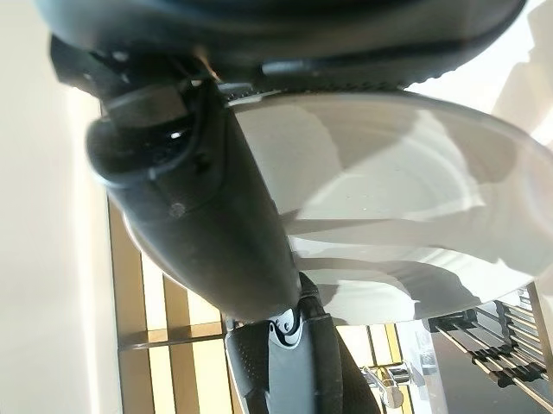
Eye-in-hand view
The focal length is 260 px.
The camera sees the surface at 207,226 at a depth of 6.0 centimeters.
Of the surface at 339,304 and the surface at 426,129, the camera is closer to the surface at 426,129.
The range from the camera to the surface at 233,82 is 6.5 centimeters.
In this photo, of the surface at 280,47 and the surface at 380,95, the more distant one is the surface at 380,95.
